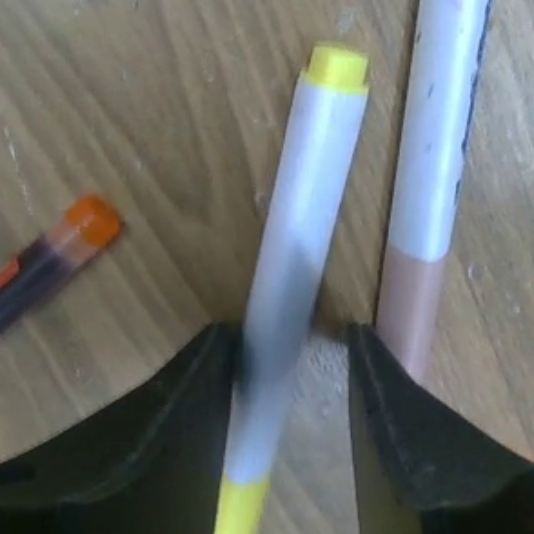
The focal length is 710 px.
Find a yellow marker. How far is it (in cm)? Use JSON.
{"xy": [327, 106], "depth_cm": 12.7}
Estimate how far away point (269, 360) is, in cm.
14.3
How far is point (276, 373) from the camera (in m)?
0.14
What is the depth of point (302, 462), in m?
0.17
